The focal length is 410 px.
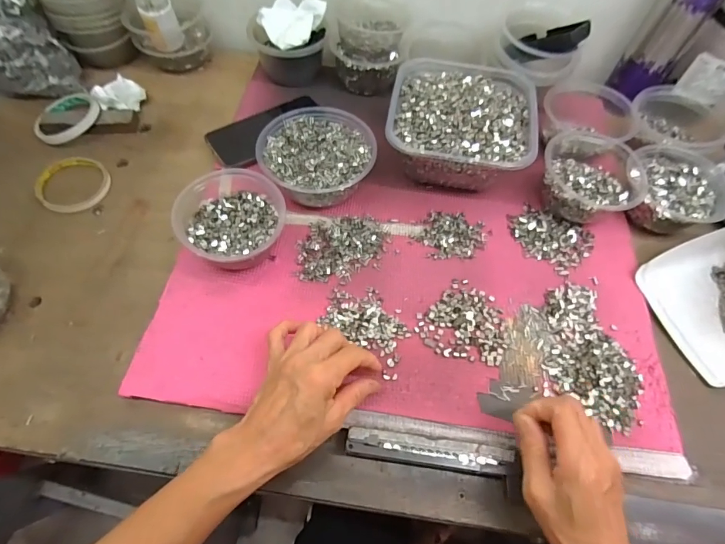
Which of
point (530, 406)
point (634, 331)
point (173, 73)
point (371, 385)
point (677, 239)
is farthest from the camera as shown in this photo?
point (173, 73)

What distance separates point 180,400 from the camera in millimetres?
388

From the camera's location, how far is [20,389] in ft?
1.27

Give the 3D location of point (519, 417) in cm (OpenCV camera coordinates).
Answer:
(12.9, 12.0, 34.1)

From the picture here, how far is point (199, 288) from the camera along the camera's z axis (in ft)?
1.46

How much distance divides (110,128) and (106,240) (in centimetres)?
18.2

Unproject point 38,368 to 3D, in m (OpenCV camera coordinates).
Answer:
(-0.314, 0.093, 0.399)

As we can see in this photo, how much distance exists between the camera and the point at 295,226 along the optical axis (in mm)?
490

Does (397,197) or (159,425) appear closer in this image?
(159,425)

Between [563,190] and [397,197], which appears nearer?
[563,190]

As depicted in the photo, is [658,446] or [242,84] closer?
[658,446]

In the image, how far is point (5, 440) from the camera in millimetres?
370

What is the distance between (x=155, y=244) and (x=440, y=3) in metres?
0.51

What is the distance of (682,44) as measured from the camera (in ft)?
1.74

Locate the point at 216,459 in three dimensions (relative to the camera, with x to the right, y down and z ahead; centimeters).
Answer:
(-10.9, 14.0, 30.8)

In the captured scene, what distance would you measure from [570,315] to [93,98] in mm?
659

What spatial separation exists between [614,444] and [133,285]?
51.1 cm

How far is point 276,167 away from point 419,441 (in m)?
0.32

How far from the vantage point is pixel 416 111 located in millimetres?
491

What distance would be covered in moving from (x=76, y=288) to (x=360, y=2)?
1.719 feet

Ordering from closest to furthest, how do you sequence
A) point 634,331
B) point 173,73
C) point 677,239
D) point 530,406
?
point 530,406
point 634,331
point 677,239
point 173,73

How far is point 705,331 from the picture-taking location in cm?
44.1

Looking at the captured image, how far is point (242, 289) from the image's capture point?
0.45 metres
